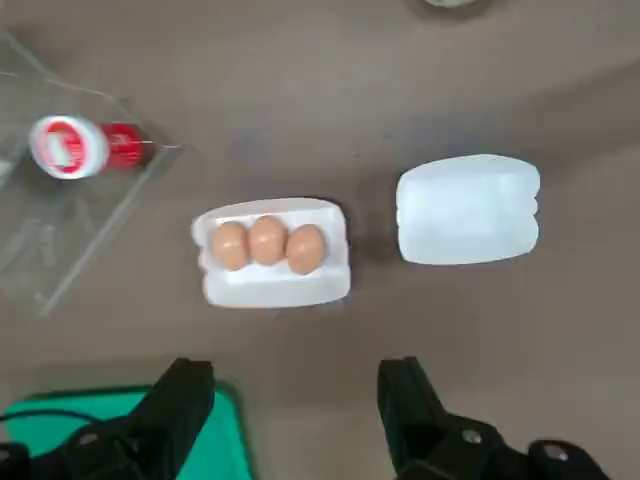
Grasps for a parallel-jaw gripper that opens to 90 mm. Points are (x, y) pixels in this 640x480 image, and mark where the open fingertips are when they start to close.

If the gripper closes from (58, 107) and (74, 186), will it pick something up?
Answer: Yes

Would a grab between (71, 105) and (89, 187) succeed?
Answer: Yes

